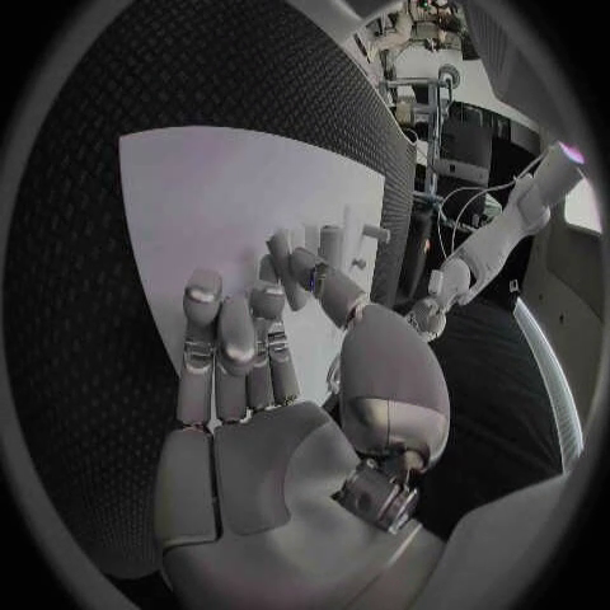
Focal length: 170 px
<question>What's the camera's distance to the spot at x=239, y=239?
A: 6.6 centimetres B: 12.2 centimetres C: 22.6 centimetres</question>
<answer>B: 12.2 centimetres</answer>
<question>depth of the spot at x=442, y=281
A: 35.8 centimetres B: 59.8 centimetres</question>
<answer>A: 35.8 centimetres</answer>
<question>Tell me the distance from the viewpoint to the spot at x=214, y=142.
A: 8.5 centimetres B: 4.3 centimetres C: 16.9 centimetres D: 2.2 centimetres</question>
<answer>A: 8.5 centimetres</answer>
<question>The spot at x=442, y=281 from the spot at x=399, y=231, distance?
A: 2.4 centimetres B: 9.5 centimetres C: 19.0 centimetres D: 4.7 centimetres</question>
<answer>C: 19.0 centimetres</answer>
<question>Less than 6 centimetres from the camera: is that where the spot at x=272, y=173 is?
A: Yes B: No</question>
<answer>B: No</answer>
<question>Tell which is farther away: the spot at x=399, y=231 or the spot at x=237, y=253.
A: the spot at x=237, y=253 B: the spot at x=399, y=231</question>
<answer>B: the spot at x=399, y=231</answer>
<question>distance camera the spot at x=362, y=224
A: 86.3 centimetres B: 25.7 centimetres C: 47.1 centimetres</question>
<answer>B: 25.7 centimetres</answer>
